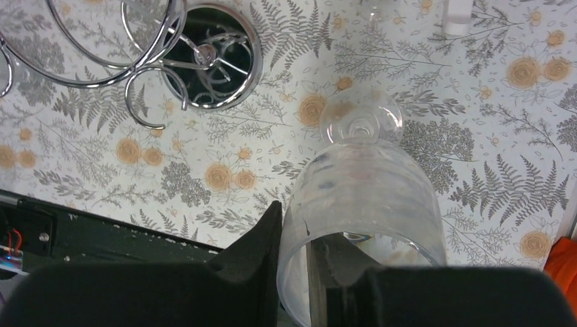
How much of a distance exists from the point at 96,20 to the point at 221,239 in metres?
0.375

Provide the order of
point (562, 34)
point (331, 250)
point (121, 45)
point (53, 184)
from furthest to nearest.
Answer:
1. point (53, 184)
2. point (121, 45)
3. point (562, 34)
4. point (331, 250)

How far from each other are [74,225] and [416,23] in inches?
23.76

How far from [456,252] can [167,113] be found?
0.471m

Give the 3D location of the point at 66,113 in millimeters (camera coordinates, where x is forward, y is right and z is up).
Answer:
(497, -344, 77)

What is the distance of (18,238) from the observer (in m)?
0.524

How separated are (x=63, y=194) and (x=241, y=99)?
0.334 m

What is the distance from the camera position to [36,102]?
501mm

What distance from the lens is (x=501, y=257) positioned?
441mm

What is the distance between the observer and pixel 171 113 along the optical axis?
47.6cm

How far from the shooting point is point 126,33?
46.7 centimetres

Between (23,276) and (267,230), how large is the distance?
2.128ft

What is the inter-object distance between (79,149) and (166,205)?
0.164 m

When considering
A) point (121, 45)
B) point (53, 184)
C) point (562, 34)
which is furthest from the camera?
point (53, 184)

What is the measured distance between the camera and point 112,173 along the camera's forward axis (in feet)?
1.640

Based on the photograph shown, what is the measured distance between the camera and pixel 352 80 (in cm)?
43.7

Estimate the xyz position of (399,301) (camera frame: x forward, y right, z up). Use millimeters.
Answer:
(31, 11, -14)

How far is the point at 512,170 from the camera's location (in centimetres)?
42.5

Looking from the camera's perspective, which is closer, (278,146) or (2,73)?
(278,146)

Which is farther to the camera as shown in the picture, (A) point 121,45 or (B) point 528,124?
(A) point 121,45

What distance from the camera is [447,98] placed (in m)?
0.424

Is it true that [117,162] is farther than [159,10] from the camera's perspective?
Yes

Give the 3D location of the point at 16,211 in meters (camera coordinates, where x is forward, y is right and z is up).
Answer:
(0.520, -0.442, -0.079)
